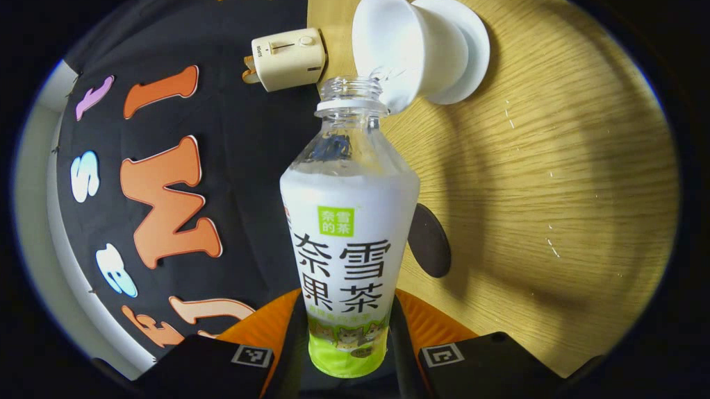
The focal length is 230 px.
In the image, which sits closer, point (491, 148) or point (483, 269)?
point (491, 148)

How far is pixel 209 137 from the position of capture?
48.5cm

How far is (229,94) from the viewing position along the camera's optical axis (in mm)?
484

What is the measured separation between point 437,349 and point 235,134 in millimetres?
628

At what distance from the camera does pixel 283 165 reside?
54.4cm

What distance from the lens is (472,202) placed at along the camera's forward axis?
0.632 feet

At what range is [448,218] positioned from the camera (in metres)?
0.236

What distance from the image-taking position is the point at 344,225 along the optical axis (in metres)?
0.072

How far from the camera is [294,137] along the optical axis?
1.845ft

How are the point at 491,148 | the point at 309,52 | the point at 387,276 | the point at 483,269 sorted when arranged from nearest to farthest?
1. the point at 387,276
2. the point at 491,148
3. the point at 483,269
4. the point at 309,52

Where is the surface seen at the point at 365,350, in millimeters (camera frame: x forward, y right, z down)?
(101, 8, 101)

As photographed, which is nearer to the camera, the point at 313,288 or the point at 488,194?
the point at 313,288

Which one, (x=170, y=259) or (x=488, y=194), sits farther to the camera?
(x=170, y=259)

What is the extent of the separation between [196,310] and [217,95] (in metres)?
0.696

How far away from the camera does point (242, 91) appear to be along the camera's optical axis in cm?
49.6

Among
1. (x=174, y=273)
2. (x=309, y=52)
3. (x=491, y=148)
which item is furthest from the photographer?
(x=174, y=273)

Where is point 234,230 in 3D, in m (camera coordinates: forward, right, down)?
(0.489, -0.299, 0.087)

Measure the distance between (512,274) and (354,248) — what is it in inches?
6.55

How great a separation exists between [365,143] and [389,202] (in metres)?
0.027

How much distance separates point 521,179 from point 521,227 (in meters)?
0.043

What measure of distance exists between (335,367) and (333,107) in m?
0.165

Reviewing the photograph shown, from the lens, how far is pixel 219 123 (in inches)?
19.61

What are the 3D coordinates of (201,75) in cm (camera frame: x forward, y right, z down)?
(42.4, -43.2, -40.5)
